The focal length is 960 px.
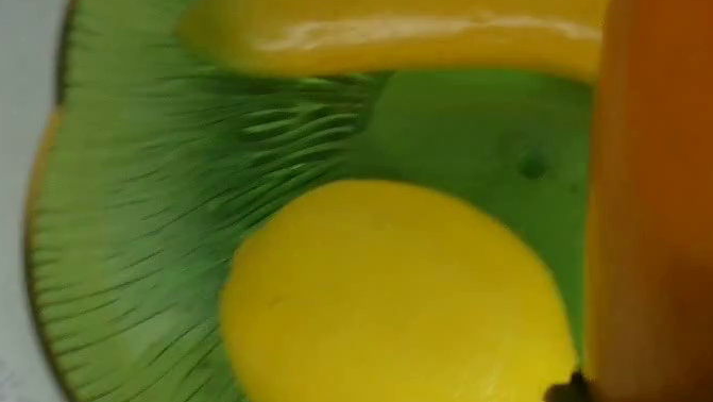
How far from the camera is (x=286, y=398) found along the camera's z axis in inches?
8.30

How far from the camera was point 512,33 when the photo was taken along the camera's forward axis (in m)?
0.236

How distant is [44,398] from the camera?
283 millimetres

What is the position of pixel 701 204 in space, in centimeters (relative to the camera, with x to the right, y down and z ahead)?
(3.1, 0.0, 8.4)

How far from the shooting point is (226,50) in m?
0.260

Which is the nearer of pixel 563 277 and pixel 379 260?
pixel 379 260

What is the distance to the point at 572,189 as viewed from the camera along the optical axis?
265 mm

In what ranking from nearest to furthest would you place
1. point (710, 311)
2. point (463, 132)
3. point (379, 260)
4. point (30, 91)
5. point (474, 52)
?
point (710, 311) < point (379, 260) < point (474, 52) < point (463, 132) < point (30, 91)

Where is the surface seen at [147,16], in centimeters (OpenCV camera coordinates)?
(-5.4, -4.9, 26.5)

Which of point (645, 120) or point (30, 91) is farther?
point (30, 91)

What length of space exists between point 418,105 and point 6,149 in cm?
12.4

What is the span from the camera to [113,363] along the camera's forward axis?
25.1 centimetres

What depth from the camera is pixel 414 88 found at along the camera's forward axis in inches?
11.02

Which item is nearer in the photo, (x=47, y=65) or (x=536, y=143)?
(x=536, y=143)

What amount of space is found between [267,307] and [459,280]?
0.138 feet

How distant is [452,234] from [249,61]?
0.080m

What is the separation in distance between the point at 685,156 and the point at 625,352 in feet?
0.073

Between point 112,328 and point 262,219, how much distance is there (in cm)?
5.1

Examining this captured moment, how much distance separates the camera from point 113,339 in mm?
254

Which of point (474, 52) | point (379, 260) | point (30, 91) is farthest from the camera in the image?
point (30, 91)

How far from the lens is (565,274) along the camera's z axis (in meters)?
0.259

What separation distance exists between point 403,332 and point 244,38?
9.6 centimetres

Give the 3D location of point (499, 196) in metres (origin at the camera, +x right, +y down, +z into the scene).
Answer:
(0.040, -0.001, 0.269)
